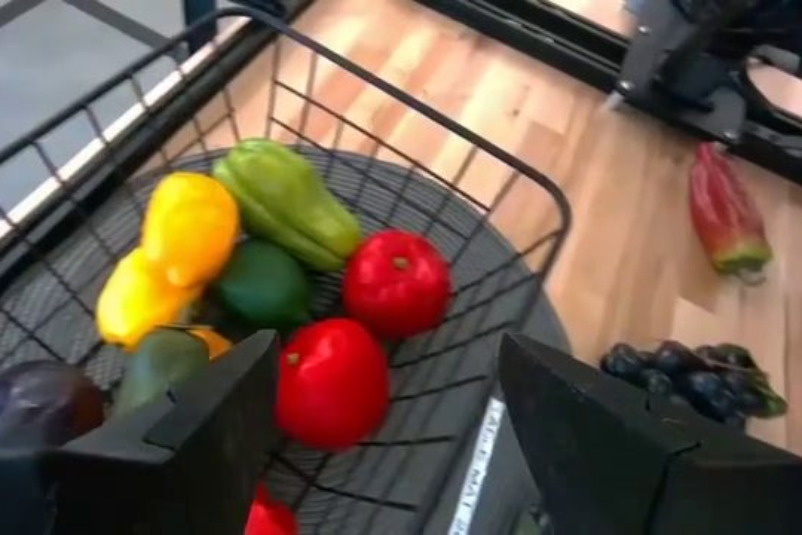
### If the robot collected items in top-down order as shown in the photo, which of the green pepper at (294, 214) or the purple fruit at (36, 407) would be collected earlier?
The green pepper.

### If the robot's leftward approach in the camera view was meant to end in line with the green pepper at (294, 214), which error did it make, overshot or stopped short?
Stopped short.

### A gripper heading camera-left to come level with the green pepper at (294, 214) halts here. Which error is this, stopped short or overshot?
Stopped short.

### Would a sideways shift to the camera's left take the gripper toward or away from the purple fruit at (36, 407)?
Toward.

